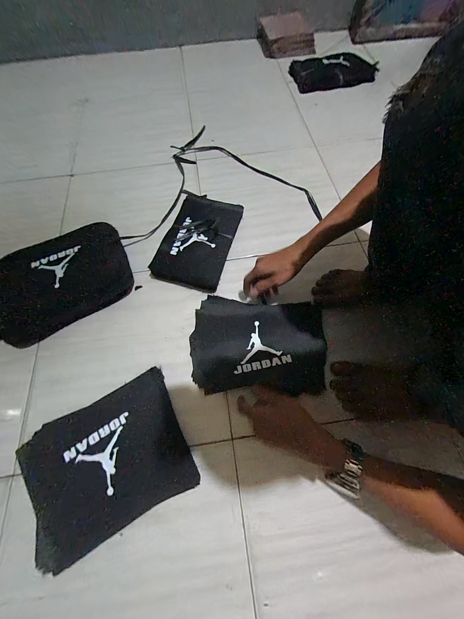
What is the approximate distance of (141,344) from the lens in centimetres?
50.2

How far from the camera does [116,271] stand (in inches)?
21.92

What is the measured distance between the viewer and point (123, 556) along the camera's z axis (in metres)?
0.35

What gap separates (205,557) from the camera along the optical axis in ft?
1.19

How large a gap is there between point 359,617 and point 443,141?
0.67 m

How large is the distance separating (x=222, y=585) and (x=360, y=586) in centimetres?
21.1

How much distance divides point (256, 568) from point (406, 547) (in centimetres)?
23.9

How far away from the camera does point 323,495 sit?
38.4 cm

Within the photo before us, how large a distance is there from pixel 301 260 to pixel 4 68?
744 millimetres

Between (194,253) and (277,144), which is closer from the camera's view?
(194,253)

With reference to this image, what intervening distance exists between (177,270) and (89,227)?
24.8 centimetres

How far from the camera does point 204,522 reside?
14.84 inches

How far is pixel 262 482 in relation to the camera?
1.296ft

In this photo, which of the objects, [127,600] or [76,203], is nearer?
[127,600]

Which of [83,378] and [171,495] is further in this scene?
[83,378]

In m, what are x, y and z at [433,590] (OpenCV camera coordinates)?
(0.306, 0.428, 0.348)

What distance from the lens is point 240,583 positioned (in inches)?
13.83

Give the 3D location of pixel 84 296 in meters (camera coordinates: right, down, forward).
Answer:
(-0.346, -0.031, 0.538)

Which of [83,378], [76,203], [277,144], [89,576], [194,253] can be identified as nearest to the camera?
[89,576]

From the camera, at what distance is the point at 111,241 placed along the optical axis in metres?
0.57

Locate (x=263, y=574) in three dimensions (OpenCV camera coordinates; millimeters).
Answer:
(48, 408, 352)

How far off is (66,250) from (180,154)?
0.46 meters

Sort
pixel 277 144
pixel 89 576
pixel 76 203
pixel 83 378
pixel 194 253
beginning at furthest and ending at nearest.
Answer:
pixel 277 144, pixel 76 203, pixel 194 253, pixel 83 378, pixel 89 576
